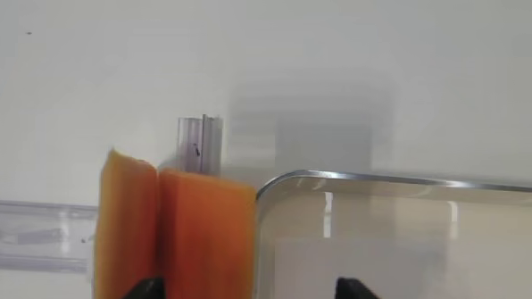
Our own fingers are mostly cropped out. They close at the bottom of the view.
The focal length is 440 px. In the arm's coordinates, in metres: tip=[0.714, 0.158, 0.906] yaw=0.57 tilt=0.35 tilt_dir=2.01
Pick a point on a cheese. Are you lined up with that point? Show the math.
Cheese: at (202, 277)
Going straight down, the gripper lands at: (245, 274)
Error right in the picture ≈ -0.015 m
Error up in the picture ≈ -0.006 m
Picture right, in the arm's axes = (cos(yaw), sin(yaw)) = (cos(0.57), sin(0.57)) = (0.842, 0.540)
Picture up, in the arm's axes = (-sin(yaw), cos(yaw)) = (-0.540, 0.842)
Move = error right · picture right + error up · picture up = -0.015 · (0.842, 0.540) + (-0.006) · (-0.540, 0.842) = (-0.009, -0.013) m
Goal = tip + move = (0.714, 0.158) + (-0.009, -0.013) = (0.705, 0.145) m
Distance to move = √((-0.009)² + (-0.013)²) = 0.016 m
Lined up (within 0.02 m)? 0.016 < 0.02, so yes
